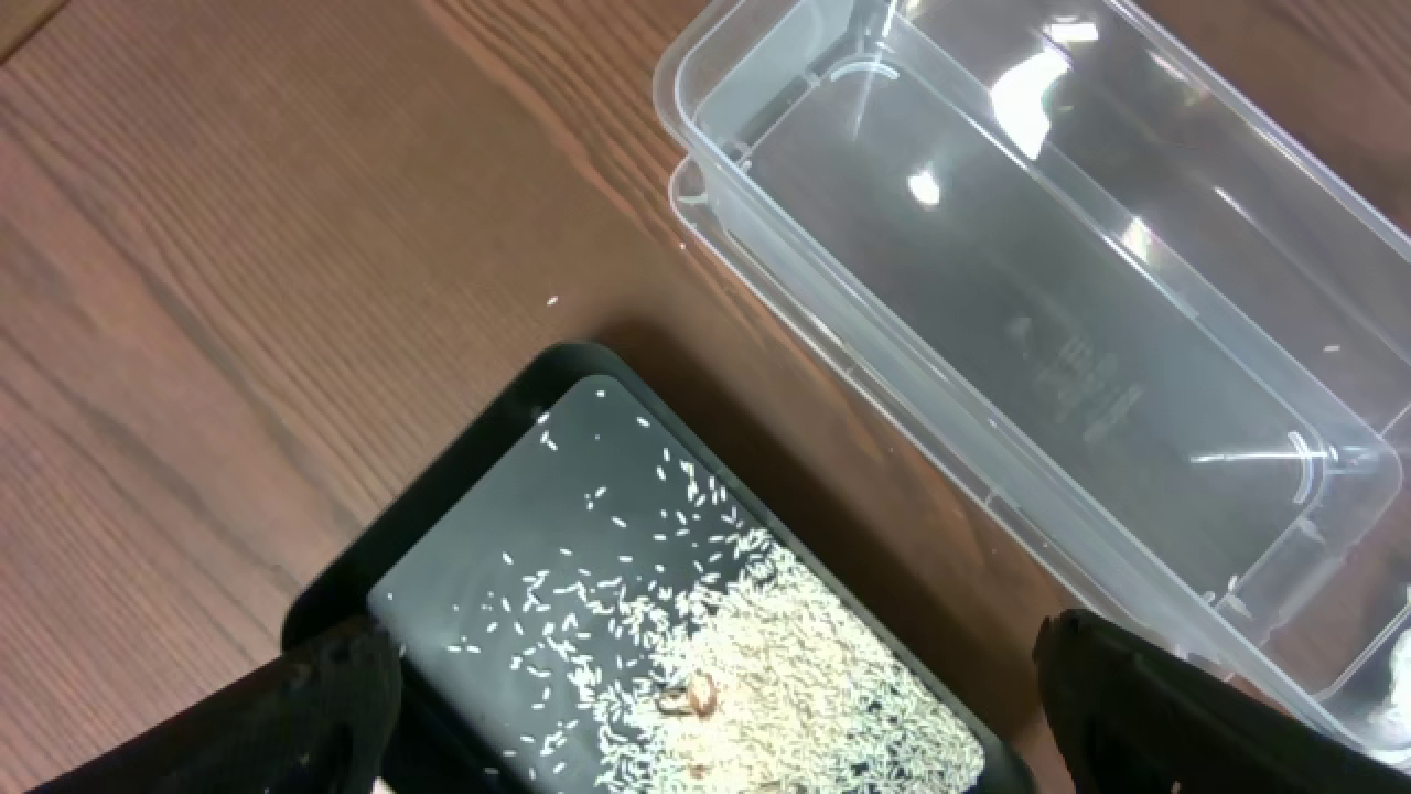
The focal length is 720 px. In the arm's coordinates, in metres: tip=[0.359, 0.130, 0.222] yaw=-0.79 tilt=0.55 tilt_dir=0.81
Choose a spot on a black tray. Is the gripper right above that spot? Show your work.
Black tray: pixel (437, 759)
Where the gripper would land: (715, 522)
Offset right in the image ≈ -0.122 m
Offset up in the image ≈ -0.106 m
Image right, in the arm's axes = (cos(yaw), sin(yaw)) = (cos(-0.79), sin(-0.79)) = (0.704, -0.710)
Image up, in the arm's axes = (-sin(yaw), cos(yaw)) = (0.710, 0.704)
Move = offset right · image right + offset up · image up = -0.122 · (0.704, -0.710) + (-0.106) · (0.710, 0.704) = (-0.161, 0.012) m
Target = tip + move = (0.359, 0.130) + (-0.161, 0.012) = (0.198, 0.142) m
Distance to move = √((-0.161)² + 0.012²) = 0.161 m
Lined up (within 0.02 m)? 0.161 ≥ 0.02, so no
